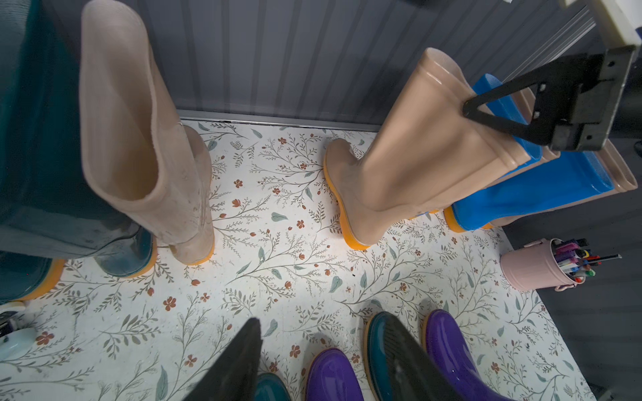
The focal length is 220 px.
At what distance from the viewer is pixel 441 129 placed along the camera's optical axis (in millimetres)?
281

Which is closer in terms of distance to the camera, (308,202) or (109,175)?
(109,175)

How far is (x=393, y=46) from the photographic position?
18.88 inches

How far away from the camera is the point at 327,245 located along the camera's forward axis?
1.453ft

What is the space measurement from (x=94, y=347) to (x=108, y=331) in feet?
0.06

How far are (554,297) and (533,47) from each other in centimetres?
61.7

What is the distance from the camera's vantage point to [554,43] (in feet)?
1.83

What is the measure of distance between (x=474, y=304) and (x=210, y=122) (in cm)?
68.7

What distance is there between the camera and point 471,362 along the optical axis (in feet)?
1.30

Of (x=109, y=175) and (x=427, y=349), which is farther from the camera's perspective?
(x=427, y=349)

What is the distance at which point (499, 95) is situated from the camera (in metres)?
0.22

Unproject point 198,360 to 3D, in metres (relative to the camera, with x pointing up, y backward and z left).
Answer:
(-0.206, -0.307, 0.167)

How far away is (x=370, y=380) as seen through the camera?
0.36 meters

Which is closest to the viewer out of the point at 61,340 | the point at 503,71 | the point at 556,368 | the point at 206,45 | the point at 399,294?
the point at 61,340

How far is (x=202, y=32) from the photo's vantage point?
1.234ft

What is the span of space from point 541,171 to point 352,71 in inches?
16.43

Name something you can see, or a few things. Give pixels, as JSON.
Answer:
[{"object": "beige boot", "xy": [138, 138]}]

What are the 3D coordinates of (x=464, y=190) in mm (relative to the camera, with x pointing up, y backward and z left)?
(11, -277, -178)
